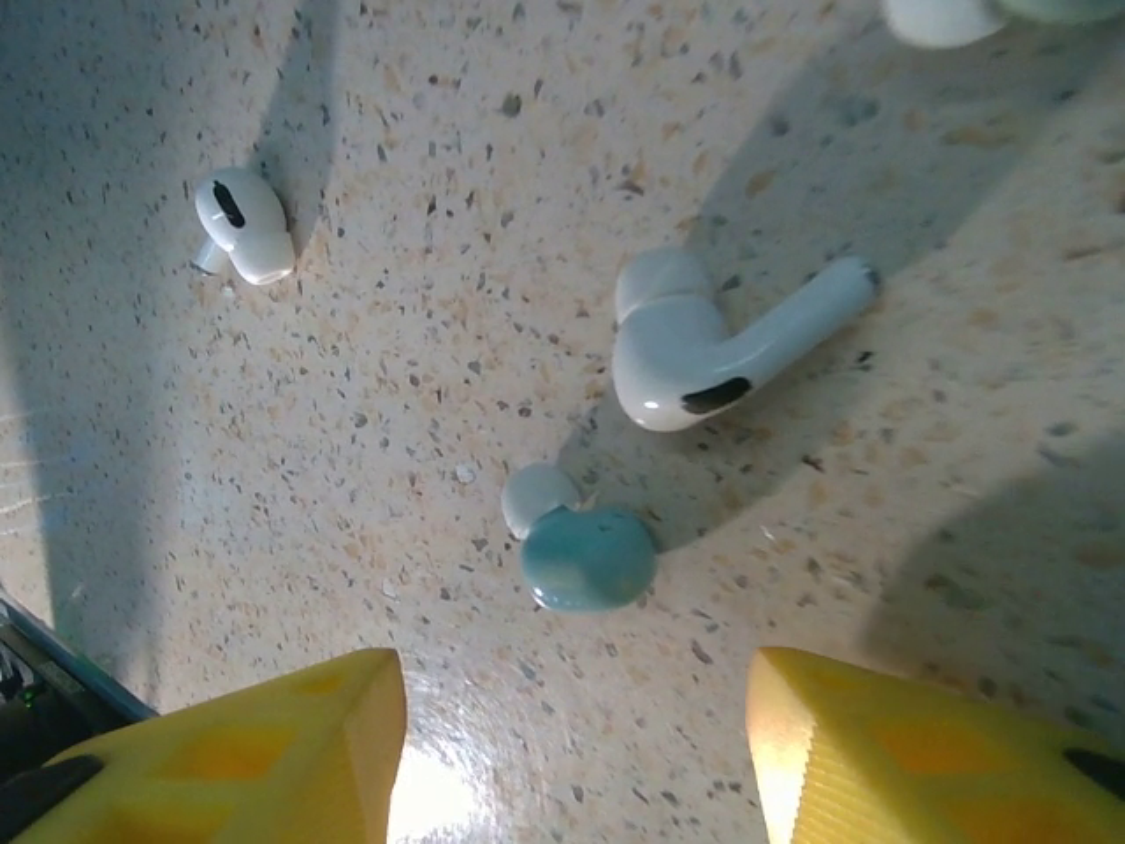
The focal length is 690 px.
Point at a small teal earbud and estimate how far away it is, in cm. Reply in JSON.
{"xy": [587, 561], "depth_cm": 9.6}
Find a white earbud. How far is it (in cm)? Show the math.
Position in the image: (239, 211)
Edge pixels: (244, 276), (246, 171)
Apparent span = sqrt((246 - 244)^2 + (276 - 171)^2) = 105 px
Physical span ≈ 2.0 cm
Distance = focal length * physical span / apparent span = 690 * 2.0 / 105 = 13.1 cm
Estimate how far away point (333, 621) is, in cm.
16.9
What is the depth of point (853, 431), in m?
0.083
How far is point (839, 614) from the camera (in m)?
0.089
